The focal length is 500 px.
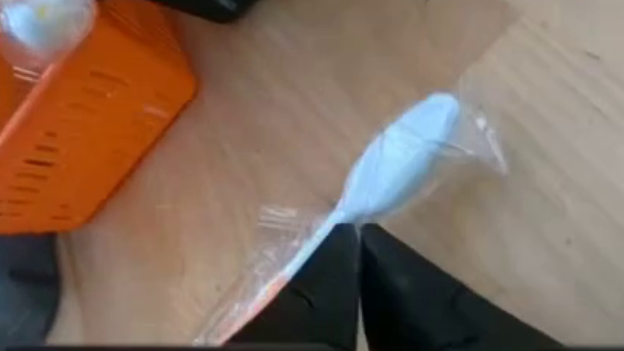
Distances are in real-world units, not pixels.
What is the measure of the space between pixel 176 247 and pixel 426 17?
4.54 inches

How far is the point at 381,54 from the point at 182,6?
7.3 centimetres

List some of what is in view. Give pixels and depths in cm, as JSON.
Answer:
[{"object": "wrapped toothbrush", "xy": [409, 156], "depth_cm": 11.8}]

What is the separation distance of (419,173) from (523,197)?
0.077ft

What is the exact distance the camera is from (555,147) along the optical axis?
11.1cm

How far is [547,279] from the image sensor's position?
10.5 cm

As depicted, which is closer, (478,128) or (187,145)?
(478,128)

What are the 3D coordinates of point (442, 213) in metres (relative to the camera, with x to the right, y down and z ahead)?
(0.032, 0.009, 0.123)

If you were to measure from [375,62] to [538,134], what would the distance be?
53 millimetres

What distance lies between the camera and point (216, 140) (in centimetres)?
18.2

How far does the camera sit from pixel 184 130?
0.641ft

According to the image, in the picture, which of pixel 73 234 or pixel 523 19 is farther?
pixel 73 234

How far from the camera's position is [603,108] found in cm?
10.7

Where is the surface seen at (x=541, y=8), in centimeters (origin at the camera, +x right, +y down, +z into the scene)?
(5.6, -4.1, 12.1)

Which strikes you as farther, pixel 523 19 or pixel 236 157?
pixel 236 157

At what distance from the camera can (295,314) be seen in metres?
0.065

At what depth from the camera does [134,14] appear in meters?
0.181

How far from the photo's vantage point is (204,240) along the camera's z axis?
17.2 cm
